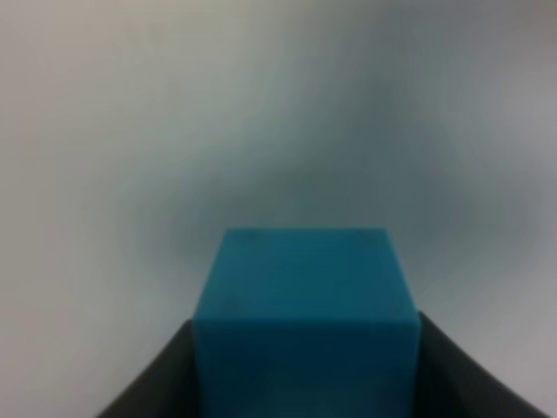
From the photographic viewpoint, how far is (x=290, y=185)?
191 mm

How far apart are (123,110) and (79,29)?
1.04 inches

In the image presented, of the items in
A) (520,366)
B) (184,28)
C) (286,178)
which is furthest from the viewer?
(286,178)

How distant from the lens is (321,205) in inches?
7.73

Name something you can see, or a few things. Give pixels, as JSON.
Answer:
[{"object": "small matte sky-blue cube", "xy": [305, 305]}]

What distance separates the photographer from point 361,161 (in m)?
0.19

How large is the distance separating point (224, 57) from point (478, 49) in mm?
83

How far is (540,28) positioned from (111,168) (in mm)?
150

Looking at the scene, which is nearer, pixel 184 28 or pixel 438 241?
pixel 184 28

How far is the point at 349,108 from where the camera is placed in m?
0.18

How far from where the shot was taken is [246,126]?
0.588 feet

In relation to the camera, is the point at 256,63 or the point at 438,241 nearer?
the point at 256,63

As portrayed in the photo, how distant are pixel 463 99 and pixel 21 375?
0.642 feet

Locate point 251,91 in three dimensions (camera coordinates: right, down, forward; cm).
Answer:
(-1.0, -3.9, 17.4)

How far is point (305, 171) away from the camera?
0.19 metres

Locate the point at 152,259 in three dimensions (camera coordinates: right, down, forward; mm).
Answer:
(-46, 18, 194)

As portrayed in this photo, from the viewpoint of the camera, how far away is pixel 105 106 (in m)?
0.17

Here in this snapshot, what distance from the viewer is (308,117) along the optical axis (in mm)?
180
